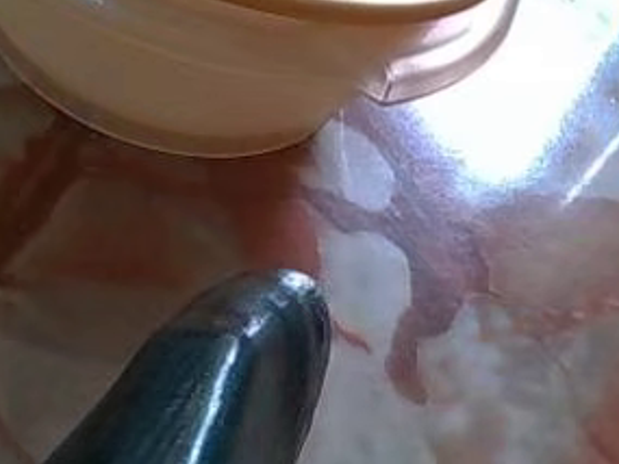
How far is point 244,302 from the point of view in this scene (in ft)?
0.292

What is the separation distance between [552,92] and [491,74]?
0.065 ft

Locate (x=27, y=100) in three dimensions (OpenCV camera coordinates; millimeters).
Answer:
(-54, -26, 177)

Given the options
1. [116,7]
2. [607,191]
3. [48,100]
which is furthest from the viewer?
[607,191]

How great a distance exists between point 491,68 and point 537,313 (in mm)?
82

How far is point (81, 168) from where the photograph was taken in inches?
6.77

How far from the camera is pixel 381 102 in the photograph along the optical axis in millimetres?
212

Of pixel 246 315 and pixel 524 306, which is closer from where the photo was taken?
pixel 246 315

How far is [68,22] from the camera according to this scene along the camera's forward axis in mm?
143

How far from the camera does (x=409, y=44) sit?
0.483 ft

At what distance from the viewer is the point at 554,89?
24.3cm

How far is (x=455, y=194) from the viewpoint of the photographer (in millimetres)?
203

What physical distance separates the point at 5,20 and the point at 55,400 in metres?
0.068

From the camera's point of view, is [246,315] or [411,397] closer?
[246,315]

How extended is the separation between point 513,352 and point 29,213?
0.321ft

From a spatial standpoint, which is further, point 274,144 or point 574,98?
point 574,98

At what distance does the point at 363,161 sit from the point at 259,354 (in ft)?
0.404

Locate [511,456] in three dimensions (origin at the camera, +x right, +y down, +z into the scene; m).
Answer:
(0.039, 0.043, 0.164)

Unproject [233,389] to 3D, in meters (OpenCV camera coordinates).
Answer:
(-0.006, 0.013, 0.073)

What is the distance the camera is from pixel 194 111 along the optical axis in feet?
0.532

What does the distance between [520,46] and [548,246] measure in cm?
7.5

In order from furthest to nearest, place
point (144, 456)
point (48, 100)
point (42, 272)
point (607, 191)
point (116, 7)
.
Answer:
point (607, 191) → point (48, 100) → point (42, 272) → point (116, 7) → point (144, 456)

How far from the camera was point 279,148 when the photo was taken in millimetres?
192
